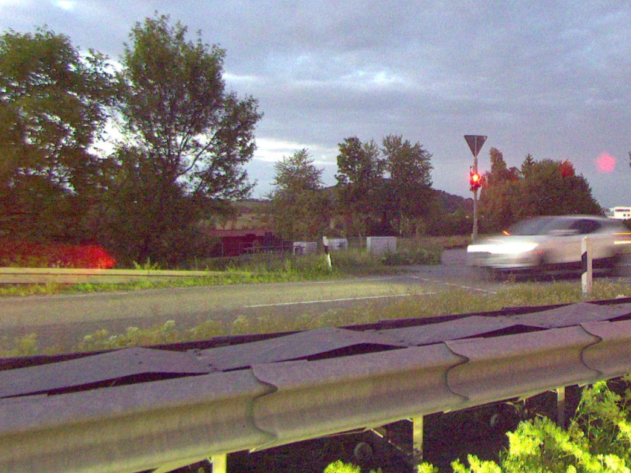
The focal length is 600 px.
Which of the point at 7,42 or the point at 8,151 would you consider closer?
the point at 7,42

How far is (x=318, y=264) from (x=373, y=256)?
2139 mm

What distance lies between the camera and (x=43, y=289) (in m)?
13.4

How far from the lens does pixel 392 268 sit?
16958mm

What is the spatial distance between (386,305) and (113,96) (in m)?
10.1

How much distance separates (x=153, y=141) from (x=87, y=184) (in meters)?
2.47

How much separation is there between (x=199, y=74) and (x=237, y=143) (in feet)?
8.65

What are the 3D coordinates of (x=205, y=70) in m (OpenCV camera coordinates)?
(-2.96, -4.38, 16.67)

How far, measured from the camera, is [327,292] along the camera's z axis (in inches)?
493

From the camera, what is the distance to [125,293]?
13.3m

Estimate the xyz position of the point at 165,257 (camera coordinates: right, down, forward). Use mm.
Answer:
(-4267, 555, 18152)

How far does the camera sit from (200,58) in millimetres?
16953

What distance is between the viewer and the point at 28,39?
1525 centimetres

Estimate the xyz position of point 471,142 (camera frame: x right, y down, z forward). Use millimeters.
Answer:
(5413, -3095, 19939)

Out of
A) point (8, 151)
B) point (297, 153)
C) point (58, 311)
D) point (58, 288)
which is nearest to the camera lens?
point (58, 311)

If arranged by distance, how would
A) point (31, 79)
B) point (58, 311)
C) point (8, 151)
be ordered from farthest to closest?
point (31, 79) > point (8, 151) > point (58, 311)

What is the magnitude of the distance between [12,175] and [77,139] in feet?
6.10

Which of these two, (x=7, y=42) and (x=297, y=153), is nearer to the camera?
(x=7, y=42)

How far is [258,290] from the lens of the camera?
13.1m

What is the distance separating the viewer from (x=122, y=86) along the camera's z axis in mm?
16641

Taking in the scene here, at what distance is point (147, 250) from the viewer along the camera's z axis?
59.5ft

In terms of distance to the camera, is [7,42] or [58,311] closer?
[58,311]

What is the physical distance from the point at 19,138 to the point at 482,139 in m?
13.7
